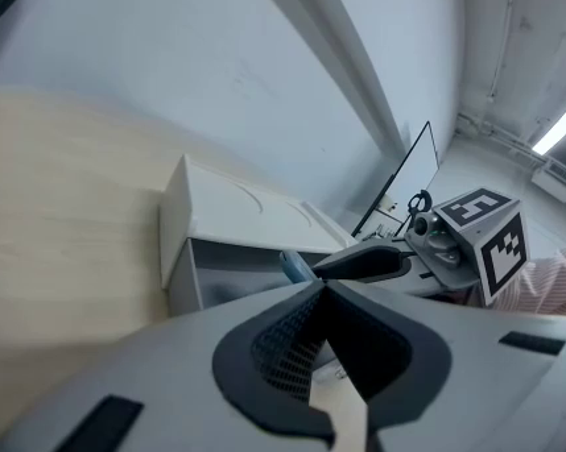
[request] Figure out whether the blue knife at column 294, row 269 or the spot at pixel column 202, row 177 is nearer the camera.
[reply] blue knife at column 294, row 269
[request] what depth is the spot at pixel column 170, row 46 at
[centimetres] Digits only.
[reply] 44.2
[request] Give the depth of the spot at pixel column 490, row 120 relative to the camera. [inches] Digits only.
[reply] 73.1
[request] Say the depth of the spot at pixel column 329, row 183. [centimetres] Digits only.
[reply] 140.4
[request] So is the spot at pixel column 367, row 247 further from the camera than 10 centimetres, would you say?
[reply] yes
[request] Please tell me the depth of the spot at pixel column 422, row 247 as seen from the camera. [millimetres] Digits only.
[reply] 163
